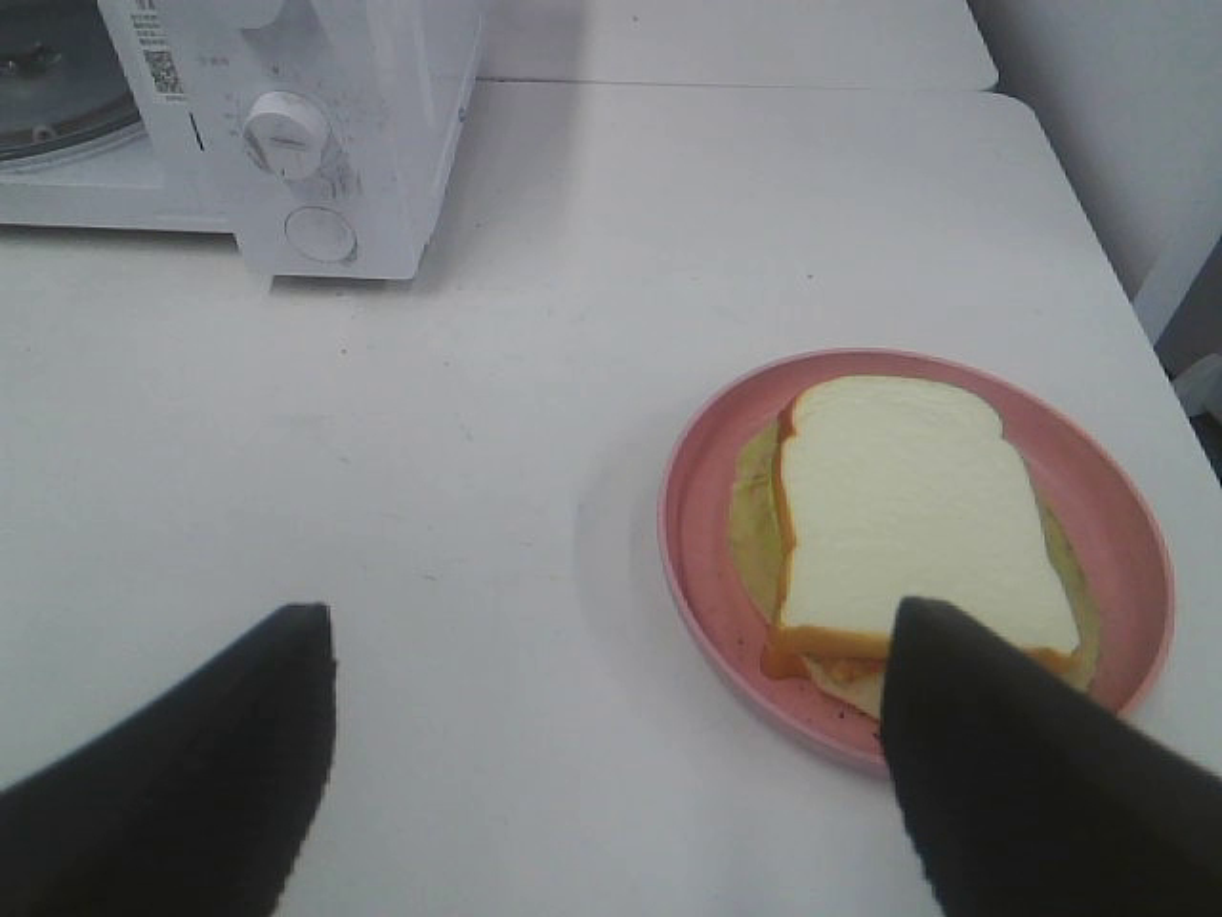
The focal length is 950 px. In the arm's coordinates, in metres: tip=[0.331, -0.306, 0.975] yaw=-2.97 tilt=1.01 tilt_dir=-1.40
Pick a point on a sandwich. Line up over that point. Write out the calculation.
Sandwich: pixel (905, 516)
Where the gripper would land: below the image
Error right in the image ≈ 0.123 m
Error up in the image ≈ 0.149 m
Image right, in the arm's axes = (cos(yaw), sin(yaw)) = (cos(-2.97), sin(-2.97)) = (-0.985, -0.171)
Image up, in the arm's axes = (-sin(yaw), cos(yaw)) = (0.171, -0.985)
Move = error right × image right + error up × image up = 0.123 × (-0.985, -0.171) + 0.149 × (0.171, -0.985) = (-0.096, -0.168) m
Goal = tip + move = (0.331, -0.306) + (-0.096, -0.168) = (0.235, -0.474) m
Length of the move = √((-0.096)² + (-0.168)²) = 0.193 m
Lined up before moving (within 0.02 m)? 0.193 ≥ 0.02, so no
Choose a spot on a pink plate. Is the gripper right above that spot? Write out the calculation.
Pink plate: pixel (697, 509)
Where the gripper would land: below the image
Error right in the image ≈ 0.047 m
Error up in the image ≈ 0.178 m
Image right, in the arm's axes = (cos(yaw), sin(yaw)) = (cos(-2.97), sin(-2.97)) = (-0.985, -0.171)
Image up, in the arm's axes = (-sin(yaw), cos(yaw)) = (0.171, -0.985)
Move = error right × image right + error up × image up = 0.047 × (-0.985, -0.171) + 0.178 × (0.171, -0.985) = (-0.016, -0.183) m
Goal = tip + move = (0.331, -0.306) + (-0.016, -0.183) = (0.315, -0.489) m
Length of the move = √((-0.016)² + (-0.183)²) = 0.184 m
Lined up (within 0.02 m)? 0.184 ≥ 0.02, so no
